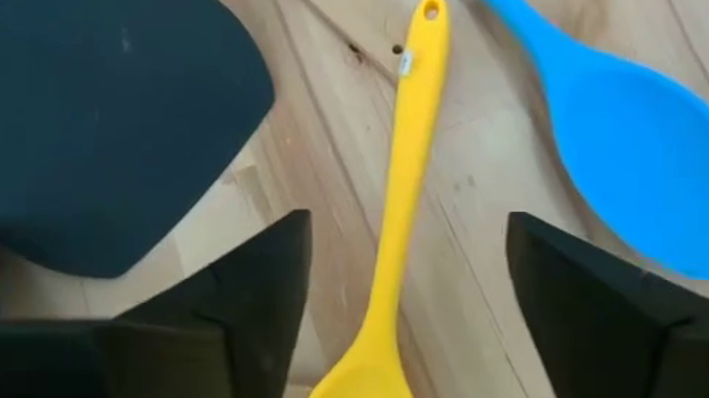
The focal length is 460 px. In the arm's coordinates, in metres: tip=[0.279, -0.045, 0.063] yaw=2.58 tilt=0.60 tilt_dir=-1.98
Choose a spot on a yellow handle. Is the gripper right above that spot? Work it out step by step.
Yellow handle: at (402, 164)
Where the gripper would land: (413, 240)
Offset right in the image ≈ -0.004 m
Offset up in the image ≈ 0.028 m
Image right, in the arm's axes = (cos(yaw), sin(yaw)) = (cos(2.58), sin(2.58)) = (-0.846, 0.533)
Image up, in the arm's axes = (-sin(yaw), cos(yaw)) = (-0.533, -0.846)
Move = offset right × image right + offset up × image up = -0.004 × (-0.846, 0.533) + 0.028 × (-0.533, -0.846) = (-0.012, -0.026) m
New position = tip + move = (0.279, -0.045) + (-0.012, -0.026) = (0.267, -0.071) m
Length of the move = √((-0.012)² + (-0.026)²) = 0.029 m
Lined up (within 0.02 m)? 0.029 ≥ 0.02, so no
